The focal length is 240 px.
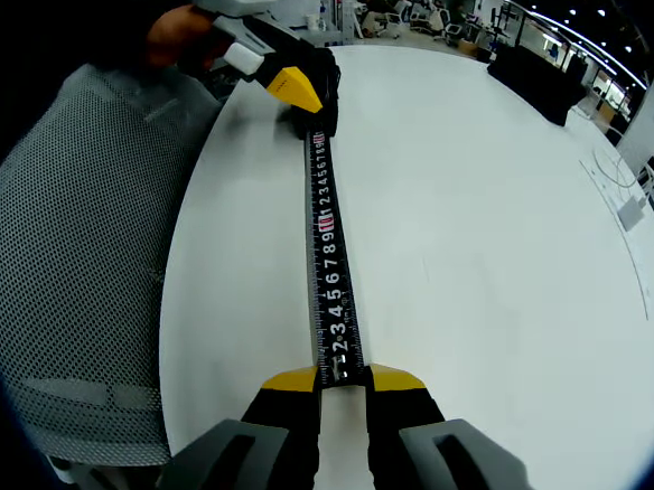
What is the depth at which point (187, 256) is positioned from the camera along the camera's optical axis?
0.17 m

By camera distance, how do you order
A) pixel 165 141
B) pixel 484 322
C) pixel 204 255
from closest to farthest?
pixel 484 322 < pixel 204 255 < pixel 165 141

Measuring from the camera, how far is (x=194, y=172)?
0.22 metres

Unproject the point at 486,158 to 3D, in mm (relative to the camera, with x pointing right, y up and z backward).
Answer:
(166, 94, -197)

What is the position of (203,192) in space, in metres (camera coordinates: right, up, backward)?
(-0.118, 0.050, -0.201)

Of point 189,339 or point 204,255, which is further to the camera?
point 204,255

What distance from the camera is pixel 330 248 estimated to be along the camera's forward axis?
0.15m

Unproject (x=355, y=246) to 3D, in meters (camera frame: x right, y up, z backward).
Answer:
(0.019, -0.001, -0.159)

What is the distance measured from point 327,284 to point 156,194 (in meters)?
0.20

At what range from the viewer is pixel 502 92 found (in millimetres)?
305

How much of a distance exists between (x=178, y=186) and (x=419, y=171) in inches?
9.92

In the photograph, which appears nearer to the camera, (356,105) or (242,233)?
(242,233)

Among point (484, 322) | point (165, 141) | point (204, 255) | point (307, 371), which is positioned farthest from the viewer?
point (165, 141)

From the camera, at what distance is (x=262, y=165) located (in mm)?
210

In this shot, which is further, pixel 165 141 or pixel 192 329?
pixel 165 141

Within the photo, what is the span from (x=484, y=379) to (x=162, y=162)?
1.148 feet

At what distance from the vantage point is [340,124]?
232mm

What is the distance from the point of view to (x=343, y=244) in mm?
150

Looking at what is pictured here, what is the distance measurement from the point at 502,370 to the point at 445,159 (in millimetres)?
187

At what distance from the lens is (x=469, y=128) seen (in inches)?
8.88

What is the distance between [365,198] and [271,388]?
145 millimetres

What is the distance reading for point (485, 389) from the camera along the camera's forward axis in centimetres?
10.2

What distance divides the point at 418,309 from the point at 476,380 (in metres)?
0.06
